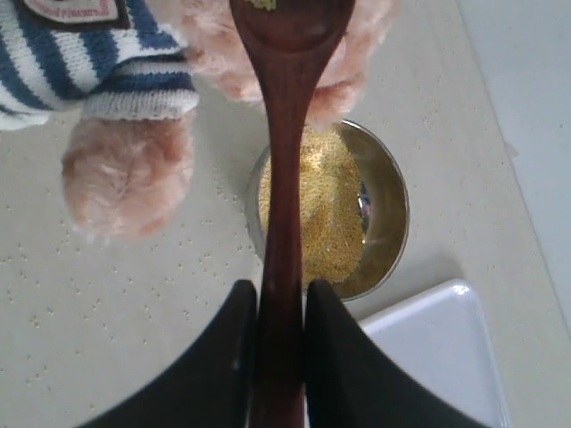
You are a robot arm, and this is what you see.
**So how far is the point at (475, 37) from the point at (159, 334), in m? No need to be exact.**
Roughly 0.48 meters

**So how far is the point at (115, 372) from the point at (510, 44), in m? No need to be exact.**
Roughly 0.51 meters

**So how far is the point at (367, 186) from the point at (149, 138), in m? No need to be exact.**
Roughly 0.23 meters

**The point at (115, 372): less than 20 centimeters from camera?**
No

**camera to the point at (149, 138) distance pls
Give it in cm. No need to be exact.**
Roughly 17 centimeters

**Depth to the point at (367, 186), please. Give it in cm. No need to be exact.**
Roughly 37 centimeters

